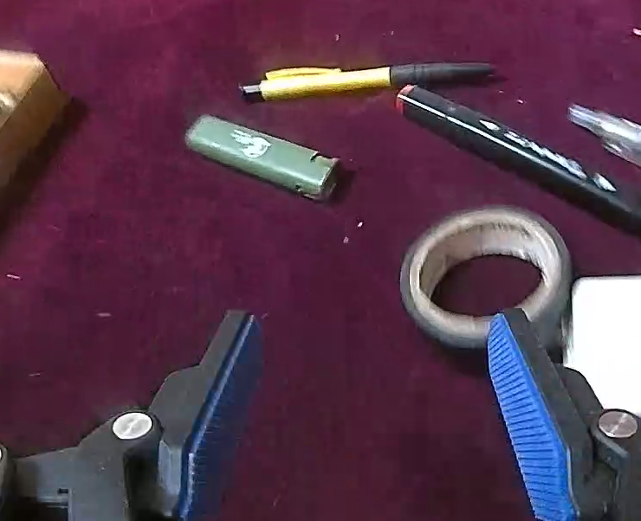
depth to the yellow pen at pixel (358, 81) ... 24.6 cm
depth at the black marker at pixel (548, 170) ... 19.4 cm
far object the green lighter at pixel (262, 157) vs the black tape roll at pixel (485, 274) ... The green lighter
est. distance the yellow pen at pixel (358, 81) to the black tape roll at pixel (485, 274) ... 11.5 cm
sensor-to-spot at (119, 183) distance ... 25.7 cm
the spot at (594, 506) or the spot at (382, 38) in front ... The spot at (594, 506)
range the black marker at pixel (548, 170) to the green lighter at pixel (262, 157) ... 12.1 cm
